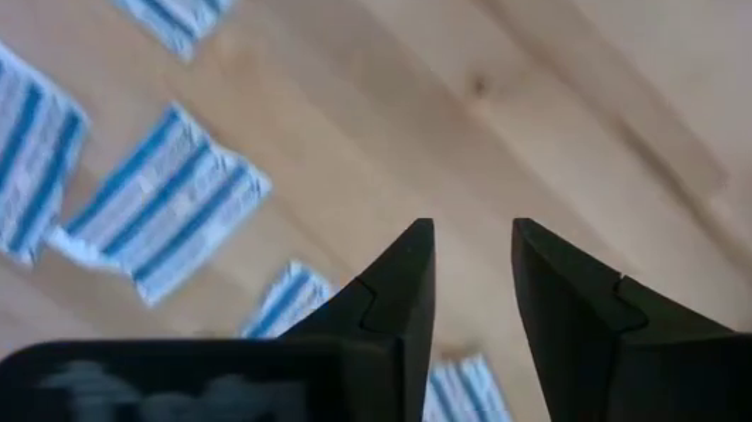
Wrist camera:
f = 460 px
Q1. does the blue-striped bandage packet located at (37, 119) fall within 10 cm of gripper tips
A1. Nope.

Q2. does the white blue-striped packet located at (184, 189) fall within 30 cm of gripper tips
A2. Yep.

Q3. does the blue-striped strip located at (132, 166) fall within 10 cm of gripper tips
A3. Nope.

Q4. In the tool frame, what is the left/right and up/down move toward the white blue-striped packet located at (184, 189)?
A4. 12.3 cm to the left, 2.4 cm down.

